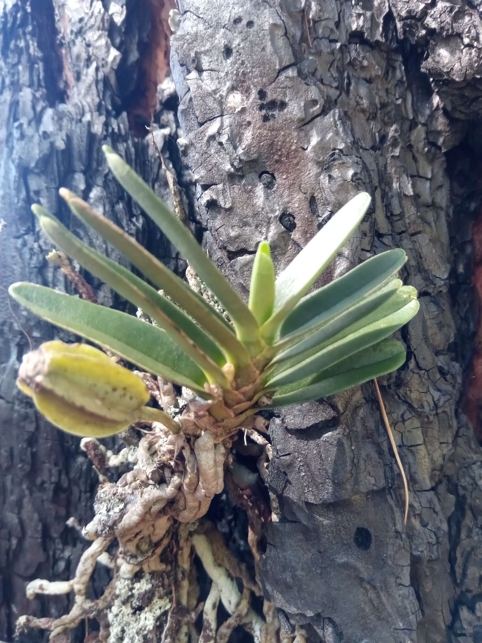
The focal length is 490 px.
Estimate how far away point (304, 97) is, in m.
0.179
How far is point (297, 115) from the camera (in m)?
0.178
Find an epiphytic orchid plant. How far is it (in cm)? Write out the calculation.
Pixel: (214, 379)
Edges: (52, 637), (360, 193)
Apparent size = sqrt((360 - 52)^2 + (637 - 193)^2) = 540 px
Real size: about 14.3 cm
Distance = focal length * real size / apparent size = 490 * 14.3 / 540 = 13.0 cm
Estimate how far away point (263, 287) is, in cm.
12.3
